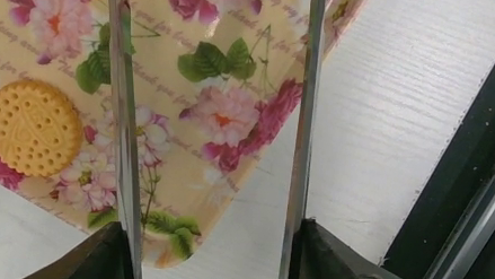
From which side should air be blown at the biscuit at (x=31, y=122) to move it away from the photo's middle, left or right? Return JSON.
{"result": "right"}
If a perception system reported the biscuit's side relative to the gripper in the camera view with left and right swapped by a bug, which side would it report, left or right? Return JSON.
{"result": "right"}
